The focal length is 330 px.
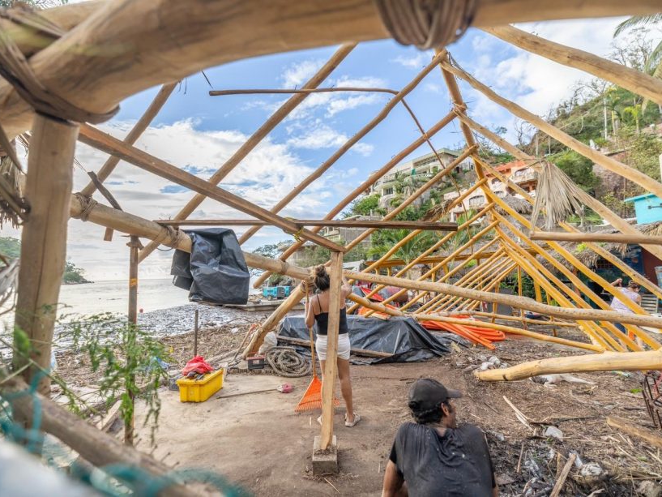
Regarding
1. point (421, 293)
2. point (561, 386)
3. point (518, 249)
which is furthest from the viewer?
point (421, 293)

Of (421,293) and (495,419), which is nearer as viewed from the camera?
(495,419)

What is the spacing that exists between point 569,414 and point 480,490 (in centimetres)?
369

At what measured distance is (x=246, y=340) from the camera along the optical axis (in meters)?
9.01

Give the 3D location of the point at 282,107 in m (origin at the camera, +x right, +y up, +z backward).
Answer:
(-0.49, 1.41, -3.32)

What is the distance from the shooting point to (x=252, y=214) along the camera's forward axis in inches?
116

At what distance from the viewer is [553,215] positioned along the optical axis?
133 inches

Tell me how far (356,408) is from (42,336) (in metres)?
4.80

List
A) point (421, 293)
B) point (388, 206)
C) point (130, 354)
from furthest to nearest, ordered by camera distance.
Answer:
point (388, 206), point (421, 293), point (130, 354)

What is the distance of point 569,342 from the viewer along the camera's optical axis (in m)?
6.55

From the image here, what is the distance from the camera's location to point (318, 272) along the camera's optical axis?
4.65 m

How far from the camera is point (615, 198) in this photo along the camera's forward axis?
20.9 meters

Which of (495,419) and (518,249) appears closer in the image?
(495,419)

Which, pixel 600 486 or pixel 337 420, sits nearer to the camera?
pixel 600 486

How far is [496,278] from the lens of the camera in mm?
11995

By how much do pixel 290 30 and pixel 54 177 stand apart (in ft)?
3.22

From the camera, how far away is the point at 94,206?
259cm

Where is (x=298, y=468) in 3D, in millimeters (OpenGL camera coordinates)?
(-347, -2313, -3490)

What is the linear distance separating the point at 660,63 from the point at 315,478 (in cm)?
2718

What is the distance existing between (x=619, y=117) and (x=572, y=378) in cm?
2890

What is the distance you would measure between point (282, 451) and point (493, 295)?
292 cm

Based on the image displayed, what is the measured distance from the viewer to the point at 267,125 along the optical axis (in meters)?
3.28

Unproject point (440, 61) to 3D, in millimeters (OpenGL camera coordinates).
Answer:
(1354, 2330, -4203)
